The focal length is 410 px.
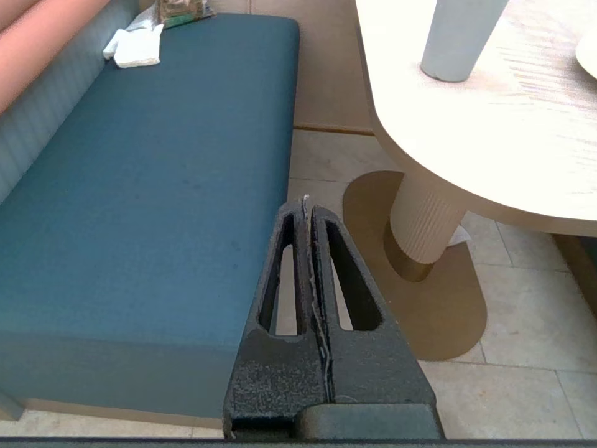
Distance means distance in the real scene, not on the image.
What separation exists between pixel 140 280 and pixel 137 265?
0.094 feet

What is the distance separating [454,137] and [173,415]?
2.363 feet

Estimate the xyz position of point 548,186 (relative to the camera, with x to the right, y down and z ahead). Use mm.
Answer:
(222, -33, 378)

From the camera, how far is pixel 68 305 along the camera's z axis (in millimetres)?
539

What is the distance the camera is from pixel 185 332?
21.02 inches

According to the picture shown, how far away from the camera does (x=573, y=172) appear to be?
1.308ft

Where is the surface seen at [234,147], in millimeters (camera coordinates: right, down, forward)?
(-133, -157, 819)

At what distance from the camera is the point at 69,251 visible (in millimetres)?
603

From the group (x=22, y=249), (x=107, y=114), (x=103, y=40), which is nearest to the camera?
(x=22, y=249)

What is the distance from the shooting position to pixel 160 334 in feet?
1.730

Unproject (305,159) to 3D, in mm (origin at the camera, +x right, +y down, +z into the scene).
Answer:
(23, -249, 1575)

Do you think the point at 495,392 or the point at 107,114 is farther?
the point at 495,392

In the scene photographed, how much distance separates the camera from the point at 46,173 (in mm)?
719

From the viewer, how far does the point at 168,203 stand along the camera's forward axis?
694 mm

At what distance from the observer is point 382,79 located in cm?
48.3

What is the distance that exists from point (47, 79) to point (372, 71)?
680mm

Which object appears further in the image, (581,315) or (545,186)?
(581,315)

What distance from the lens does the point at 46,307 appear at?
533 millimetres

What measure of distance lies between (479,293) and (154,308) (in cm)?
96.1

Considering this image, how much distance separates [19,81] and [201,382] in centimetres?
55.1

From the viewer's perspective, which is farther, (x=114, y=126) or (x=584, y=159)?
(x=114, y=126)

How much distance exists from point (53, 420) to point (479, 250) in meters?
1.280

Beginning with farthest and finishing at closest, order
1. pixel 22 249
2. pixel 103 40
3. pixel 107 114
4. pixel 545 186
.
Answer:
1. pixel 103 40
2. pixel 107 114
3. pixel 22 249
4. pixel 545 186
